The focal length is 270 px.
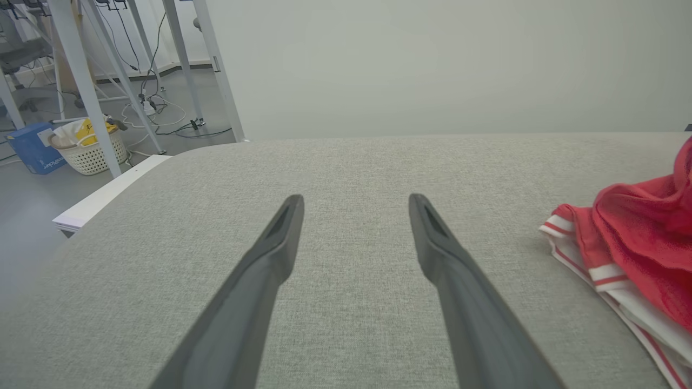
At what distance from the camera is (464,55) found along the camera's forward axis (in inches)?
22.06

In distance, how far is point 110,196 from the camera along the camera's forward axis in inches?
26.83

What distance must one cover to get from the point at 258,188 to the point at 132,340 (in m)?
0.181

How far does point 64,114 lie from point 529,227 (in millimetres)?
2778

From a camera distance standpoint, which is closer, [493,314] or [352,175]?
[493,314]

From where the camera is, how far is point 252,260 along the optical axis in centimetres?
7.3

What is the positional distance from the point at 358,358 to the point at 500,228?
169 millimetres

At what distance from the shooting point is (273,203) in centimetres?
29.1

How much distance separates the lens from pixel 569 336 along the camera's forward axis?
167 millimetres

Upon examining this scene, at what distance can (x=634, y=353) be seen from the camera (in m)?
0.155

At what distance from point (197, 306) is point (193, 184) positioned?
0.638ft

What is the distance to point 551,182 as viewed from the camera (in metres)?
0.293

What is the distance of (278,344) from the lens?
17.7 centimetres

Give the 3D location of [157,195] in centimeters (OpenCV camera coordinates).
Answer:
(-24.7, 1.4, 33.8)

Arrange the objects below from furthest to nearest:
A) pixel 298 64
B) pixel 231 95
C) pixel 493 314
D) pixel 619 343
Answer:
pixel 231 95
pixel 298 64
pixel 619 343
pixel 493 314

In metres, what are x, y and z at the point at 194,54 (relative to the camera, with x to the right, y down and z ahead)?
(-1.511, -1.296, 2.567)

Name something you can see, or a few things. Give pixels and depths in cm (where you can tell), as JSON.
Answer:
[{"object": "blue carton", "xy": [32, 148]}, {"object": "white woven basket", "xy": [92, 154], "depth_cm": 110.4}]

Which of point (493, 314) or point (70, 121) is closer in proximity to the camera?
point (493, 314)
